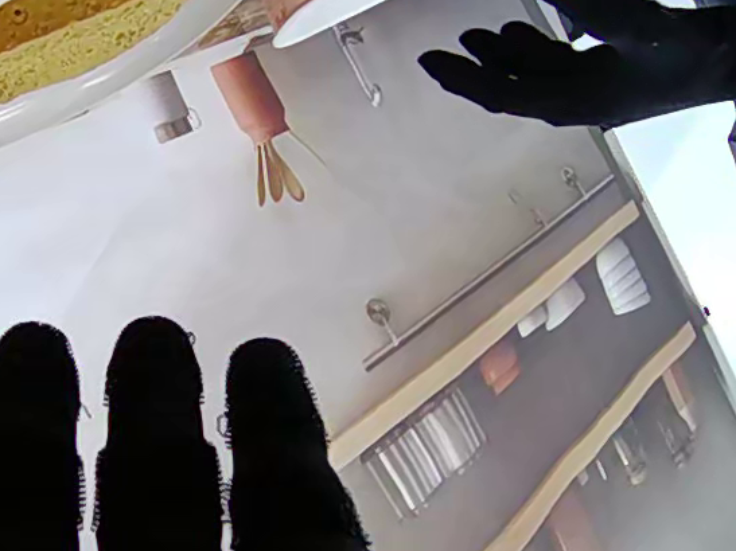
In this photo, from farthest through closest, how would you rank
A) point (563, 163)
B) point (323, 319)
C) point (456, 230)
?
point (563, 163) → point (456, 230) → point (323, 319)

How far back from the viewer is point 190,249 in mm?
768

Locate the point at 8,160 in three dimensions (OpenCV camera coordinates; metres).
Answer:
(-0.342, -0.113, 0.651)

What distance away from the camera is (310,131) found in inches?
36.03

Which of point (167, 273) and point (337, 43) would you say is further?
point (337, 43)

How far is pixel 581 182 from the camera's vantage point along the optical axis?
4.126 ft

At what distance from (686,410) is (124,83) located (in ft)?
3.58

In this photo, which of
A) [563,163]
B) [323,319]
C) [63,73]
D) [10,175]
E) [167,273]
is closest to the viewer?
[63,73]

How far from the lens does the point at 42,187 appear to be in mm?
669

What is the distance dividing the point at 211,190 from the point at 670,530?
0.85 meters

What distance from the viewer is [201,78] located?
0.83m

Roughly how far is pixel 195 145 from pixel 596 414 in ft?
2.29

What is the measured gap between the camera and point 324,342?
0.86 meters

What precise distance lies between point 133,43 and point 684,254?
1189 mm

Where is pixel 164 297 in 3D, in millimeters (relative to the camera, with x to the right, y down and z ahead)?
(-207, 23, 734)

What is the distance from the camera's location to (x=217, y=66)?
0.84 metres

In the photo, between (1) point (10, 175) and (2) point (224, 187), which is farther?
(2) point (224, 187)

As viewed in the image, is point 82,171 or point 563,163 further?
point 563,163

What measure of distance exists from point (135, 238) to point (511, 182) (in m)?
0.61

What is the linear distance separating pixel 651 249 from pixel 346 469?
0.73m

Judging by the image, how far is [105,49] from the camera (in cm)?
38.0

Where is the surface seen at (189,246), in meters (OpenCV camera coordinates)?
(-0.190, -0.031, 0.769)

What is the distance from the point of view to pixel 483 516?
960 mm
